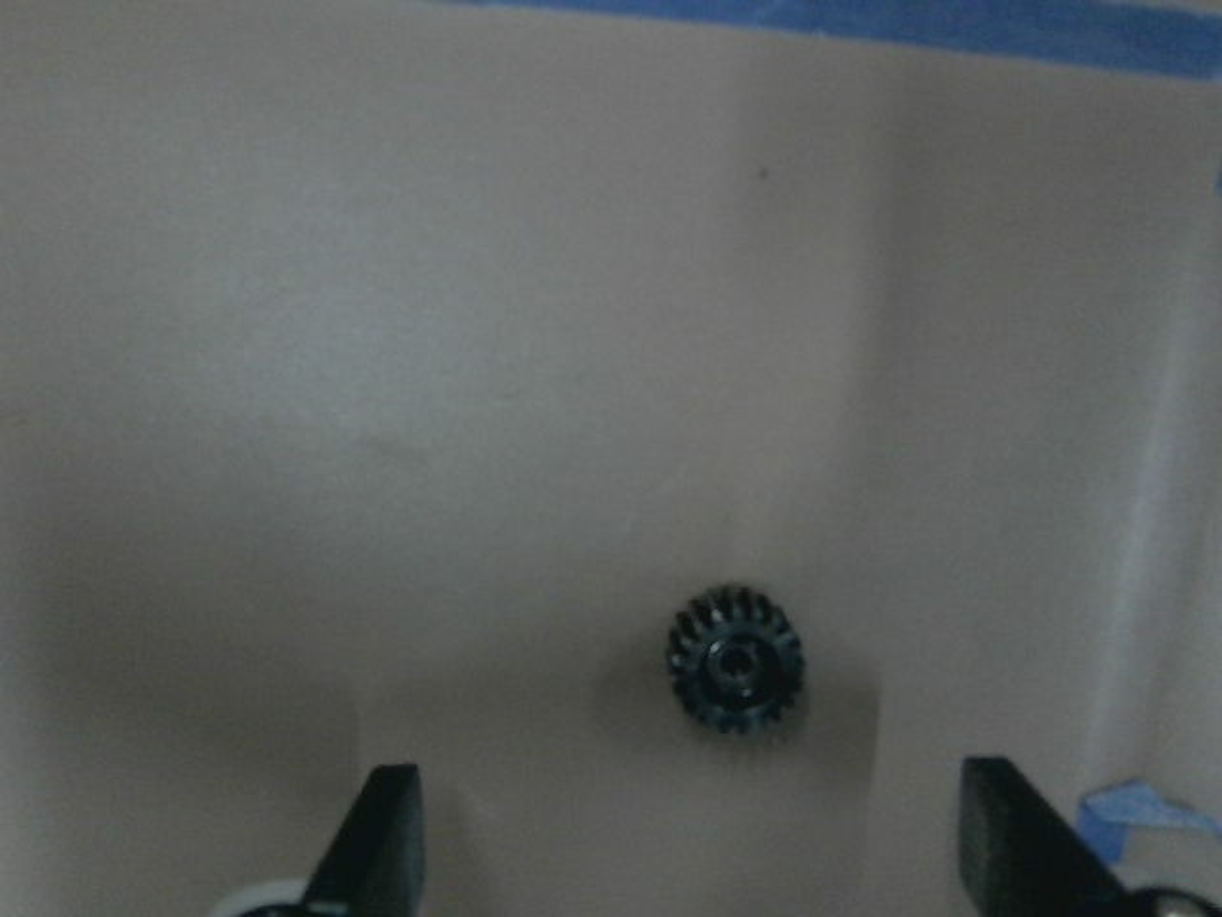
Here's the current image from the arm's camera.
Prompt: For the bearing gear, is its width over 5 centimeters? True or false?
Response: false

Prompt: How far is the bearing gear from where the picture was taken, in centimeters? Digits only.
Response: 14.4

